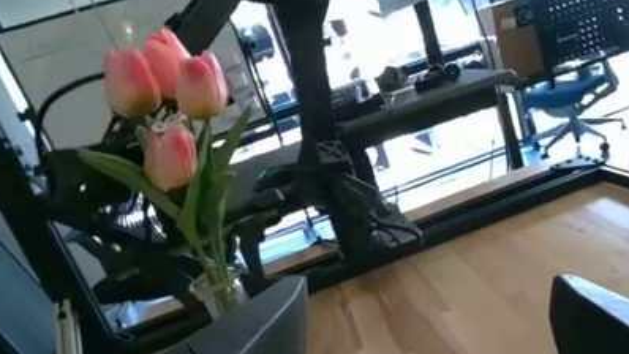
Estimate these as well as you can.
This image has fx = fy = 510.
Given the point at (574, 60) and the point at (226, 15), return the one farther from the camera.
The point at (574, 60)
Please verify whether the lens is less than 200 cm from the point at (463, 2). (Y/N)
N
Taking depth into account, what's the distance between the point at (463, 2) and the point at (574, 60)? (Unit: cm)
121.6 cm
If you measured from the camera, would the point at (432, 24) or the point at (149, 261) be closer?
The point at (149, 261)
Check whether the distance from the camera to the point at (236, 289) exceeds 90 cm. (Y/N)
N
